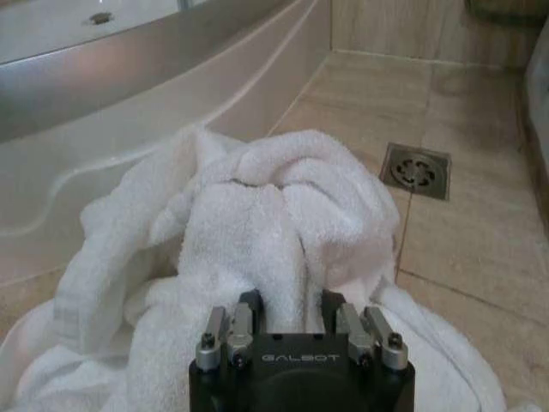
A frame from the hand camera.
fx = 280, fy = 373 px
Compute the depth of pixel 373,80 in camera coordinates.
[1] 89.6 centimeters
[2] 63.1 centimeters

[2]

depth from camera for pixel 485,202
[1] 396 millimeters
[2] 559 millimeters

[1]

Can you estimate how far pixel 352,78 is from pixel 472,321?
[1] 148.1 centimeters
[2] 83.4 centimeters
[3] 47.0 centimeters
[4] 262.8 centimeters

[3]

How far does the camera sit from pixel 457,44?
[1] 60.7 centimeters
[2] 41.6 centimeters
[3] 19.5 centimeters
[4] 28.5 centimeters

[1]

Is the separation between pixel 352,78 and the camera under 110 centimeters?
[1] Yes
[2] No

[1]

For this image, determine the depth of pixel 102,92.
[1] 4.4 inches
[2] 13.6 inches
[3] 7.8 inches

[2]

